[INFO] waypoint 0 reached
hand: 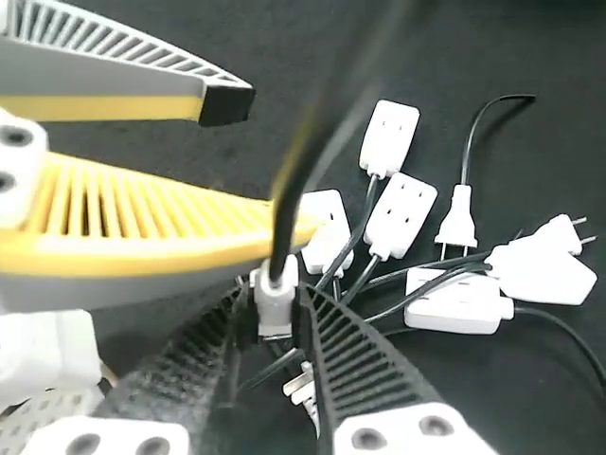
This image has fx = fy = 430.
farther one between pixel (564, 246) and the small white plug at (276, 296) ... Pixel (564, 246).
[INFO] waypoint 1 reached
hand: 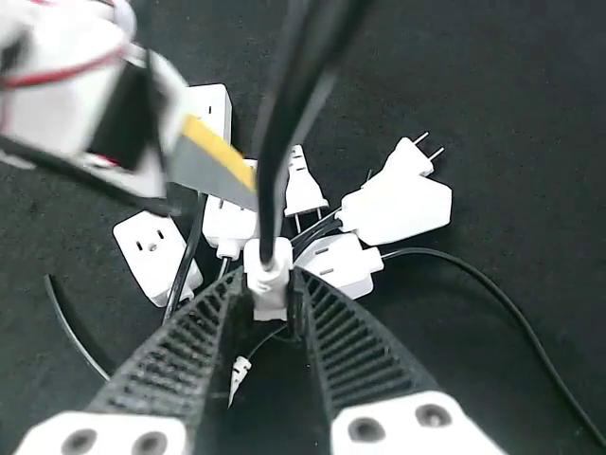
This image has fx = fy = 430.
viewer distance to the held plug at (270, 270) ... 124 mm.
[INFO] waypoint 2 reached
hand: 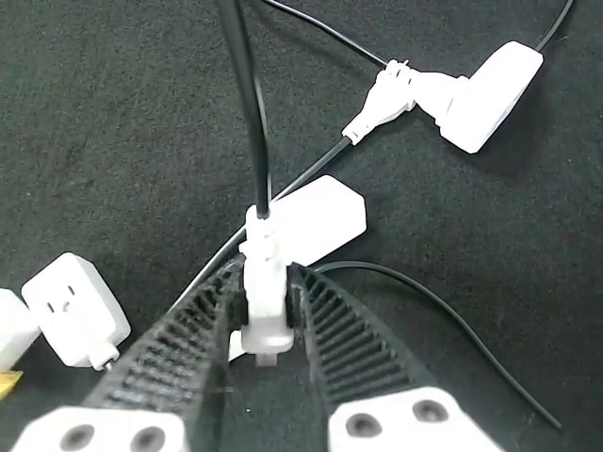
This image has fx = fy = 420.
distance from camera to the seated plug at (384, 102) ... 211 mm.
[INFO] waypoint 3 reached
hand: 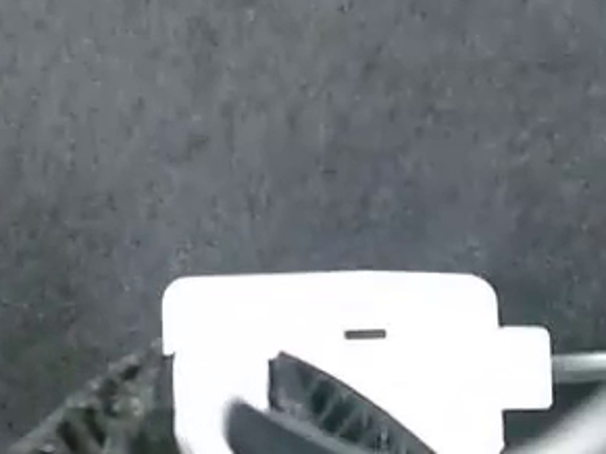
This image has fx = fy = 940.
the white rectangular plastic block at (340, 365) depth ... 124 mm.
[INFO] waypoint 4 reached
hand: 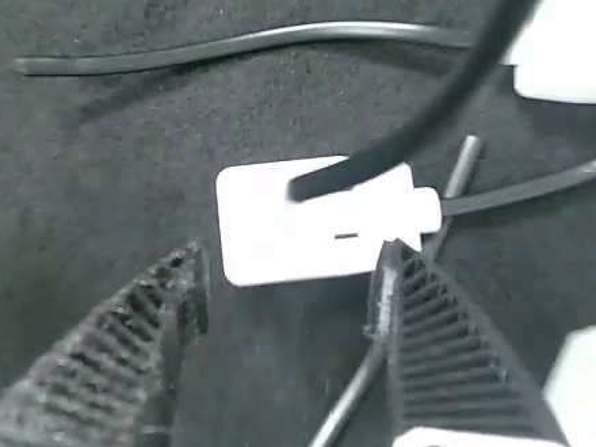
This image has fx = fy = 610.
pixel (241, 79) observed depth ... 161 mm.
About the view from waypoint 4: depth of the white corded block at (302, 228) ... 135 mm.
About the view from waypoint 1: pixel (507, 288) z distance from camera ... 208 mm.
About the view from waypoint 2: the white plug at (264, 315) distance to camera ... 127 mm.
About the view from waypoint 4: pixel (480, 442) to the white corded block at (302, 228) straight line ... 65 mm.
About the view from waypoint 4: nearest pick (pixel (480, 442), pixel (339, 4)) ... Pixel (480, 442).
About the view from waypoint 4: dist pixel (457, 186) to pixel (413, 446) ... 93 mm.
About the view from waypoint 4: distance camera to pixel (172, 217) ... 159 mm.
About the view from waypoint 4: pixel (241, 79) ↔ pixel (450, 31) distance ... 57 mm.
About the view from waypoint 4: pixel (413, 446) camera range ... 79 mm.
